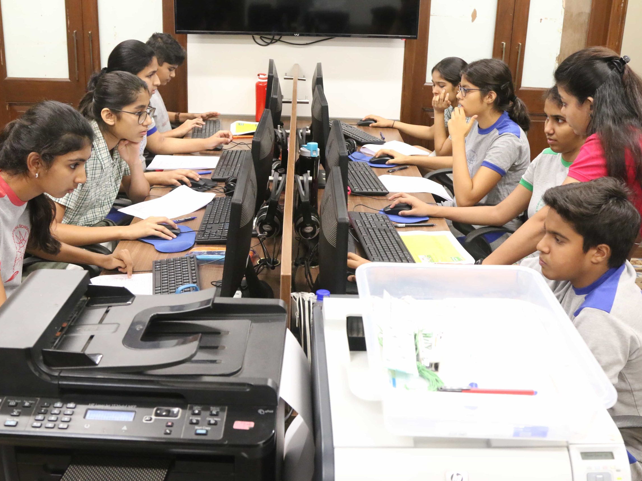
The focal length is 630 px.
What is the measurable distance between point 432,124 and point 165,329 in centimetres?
335

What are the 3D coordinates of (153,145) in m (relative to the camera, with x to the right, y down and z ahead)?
(-0.85, -0.48, 3.19)

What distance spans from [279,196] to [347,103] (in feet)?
6.92

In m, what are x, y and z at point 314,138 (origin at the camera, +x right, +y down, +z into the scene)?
(-0.03, -0.42, 2.57)

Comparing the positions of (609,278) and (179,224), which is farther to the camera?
(179,224)

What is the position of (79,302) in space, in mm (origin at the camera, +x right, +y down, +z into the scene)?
(-415, 107, 1082)

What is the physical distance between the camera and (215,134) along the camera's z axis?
334cm

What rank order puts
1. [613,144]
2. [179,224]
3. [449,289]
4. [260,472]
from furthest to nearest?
[179,224] → [613,144] → [449,289] → [260,472]

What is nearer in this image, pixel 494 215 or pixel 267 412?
pixel 267 412

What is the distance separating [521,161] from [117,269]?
5.53 feet

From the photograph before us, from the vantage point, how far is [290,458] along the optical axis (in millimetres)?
1083

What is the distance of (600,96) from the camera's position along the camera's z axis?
1.78 metres

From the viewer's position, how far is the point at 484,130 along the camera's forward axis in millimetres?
2782

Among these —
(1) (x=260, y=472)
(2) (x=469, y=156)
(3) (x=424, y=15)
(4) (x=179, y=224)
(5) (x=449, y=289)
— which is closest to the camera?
(1) (x=260, y=472)

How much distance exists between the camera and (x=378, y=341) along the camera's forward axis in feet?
3.31

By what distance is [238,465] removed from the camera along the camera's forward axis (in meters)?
0.91

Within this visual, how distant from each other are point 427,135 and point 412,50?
67 centimetres

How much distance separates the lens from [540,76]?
163 inches

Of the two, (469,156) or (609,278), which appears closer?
(609,278)

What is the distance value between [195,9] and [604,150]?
287cm

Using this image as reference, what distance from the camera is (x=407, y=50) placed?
4041 mm

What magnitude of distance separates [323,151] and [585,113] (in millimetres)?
964

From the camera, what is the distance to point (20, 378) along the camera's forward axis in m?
0.91
